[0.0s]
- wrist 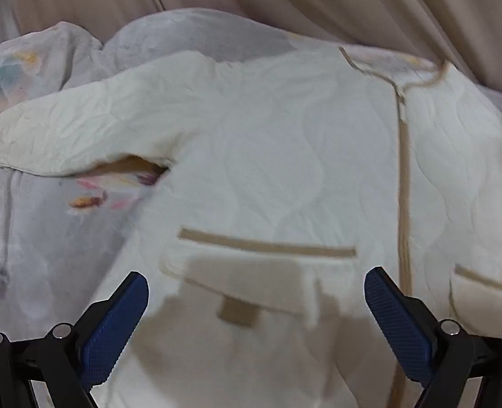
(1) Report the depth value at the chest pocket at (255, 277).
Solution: 21.6 cm
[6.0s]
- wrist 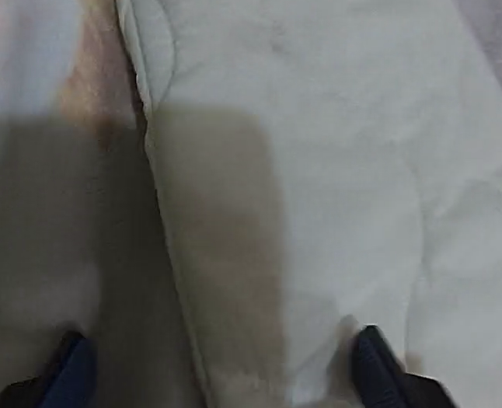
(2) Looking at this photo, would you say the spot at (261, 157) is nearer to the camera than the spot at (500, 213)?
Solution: yes
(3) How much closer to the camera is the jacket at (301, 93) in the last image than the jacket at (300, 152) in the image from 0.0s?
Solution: 14.7 cm
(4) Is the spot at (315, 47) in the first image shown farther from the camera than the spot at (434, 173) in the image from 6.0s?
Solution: yes
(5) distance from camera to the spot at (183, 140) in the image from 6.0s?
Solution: 12.4 cm
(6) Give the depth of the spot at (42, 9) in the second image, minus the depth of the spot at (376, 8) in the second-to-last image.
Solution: -20.1 cm
